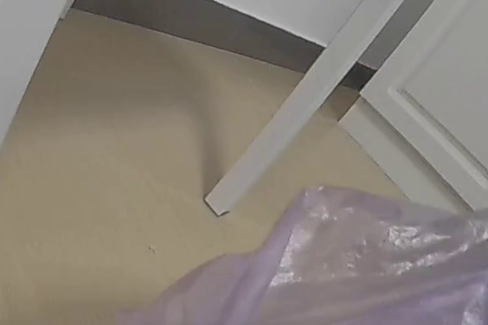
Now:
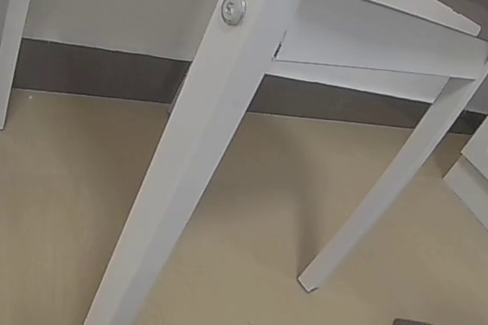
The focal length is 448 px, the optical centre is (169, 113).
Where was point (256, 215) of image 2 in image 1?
[149, 127]
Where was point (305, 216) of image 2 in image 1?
[205, 135]
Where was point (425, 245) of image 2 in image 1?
[332, 180]
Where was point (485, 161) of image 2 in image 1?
[386, 102]
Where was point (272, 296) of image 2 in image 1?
[176, 219]
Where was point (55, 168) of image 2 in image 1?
out of view
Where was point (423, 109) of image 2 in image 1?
[316, 54]
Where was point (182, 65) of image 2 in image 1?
out of view
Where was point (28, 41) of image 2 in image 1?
out of view
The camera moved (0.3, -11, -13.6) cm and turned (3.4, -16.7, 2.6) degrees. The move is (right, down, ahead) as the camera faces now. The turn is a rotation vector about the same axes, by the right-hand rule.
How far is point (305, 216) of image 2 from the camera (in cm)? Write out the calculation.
Match in image 1: (205, 135)
Lens distortion: too large to triangulate
Depth by eye ≈ 70.5 cm
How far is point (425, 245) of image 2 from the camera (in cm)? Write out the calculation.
Match in image 1: (332, 180)
Lens distortion: too large to triangulate
Depth by eye ≈ 75.1 cm
